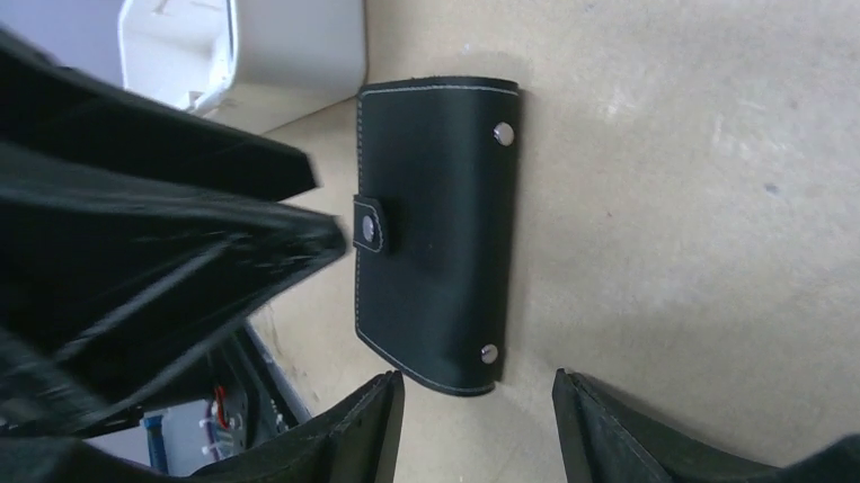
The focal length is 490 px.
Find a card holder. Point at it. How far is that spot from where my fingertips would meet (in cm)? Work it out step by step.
Where the fingertips would meet: pixel (480, 360), depth ≈ 14.8 cm
Card holder: pixel (440, 123), depth ≈ 15.4 cm
Ahead = object depth - fingertip depth = 15.4 - 14.8 = 0.6 cm
Right of the fingertips ≈ -1.3 cm
Down from the fingertips ≈ -7.4 cm
Straight-line distance = sqrt(ahead^2 + right^2 + down^2) = sqrt(0.6^2 + (-1.3)^2 + (-7.4)^2) = 7.5 cm
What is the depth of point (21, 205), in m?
0.106
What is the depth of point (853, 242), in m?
0.096
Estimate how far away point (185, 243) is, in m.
0.129
